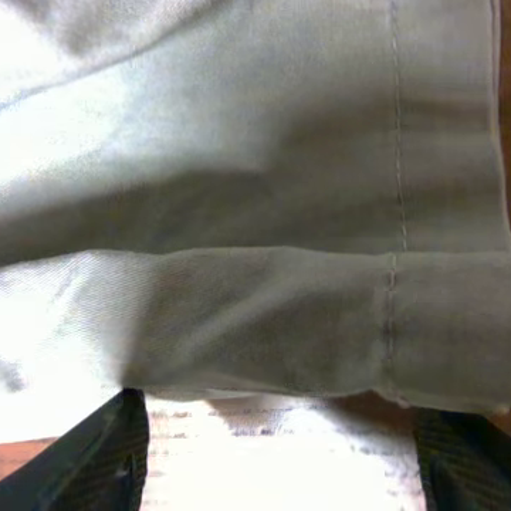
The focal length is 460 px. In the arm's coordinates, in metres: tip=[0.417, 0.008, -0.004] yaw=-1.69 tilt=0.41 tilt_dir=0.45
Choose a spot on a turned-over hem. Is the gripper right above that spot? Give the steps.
Turned-over hem: at (253, 334)
Where the gripper would land: (285, 407)
Gap right in the image: about -0.006 m
Gap up in the image: about 0.017 m
Image right, in the arm's axes = (cos(yaw), sin(yaw)) = (cos(-1.69), sin(-1.69)) = (-0.119, -0.993)
Image up, in the arm's axes = (-sin(yaw), cos(yaw)) = (0.993, -0.119)
Move = gap right * image right + gap up * image up = -0.006 * (-0.119, -0.993) + 0.017 * (0.993, -0.119) = (0.018, 0.004) m
Target = tip + move = (0.417, 0.008) + (0.018, 0.004) = (0.435, 0.012) m
Distance to move = sqrt(0.018^2 + 0.004^2) = 0.018 m
Lined up (within 0.02 m)? 0.018 < 0.02, so yes
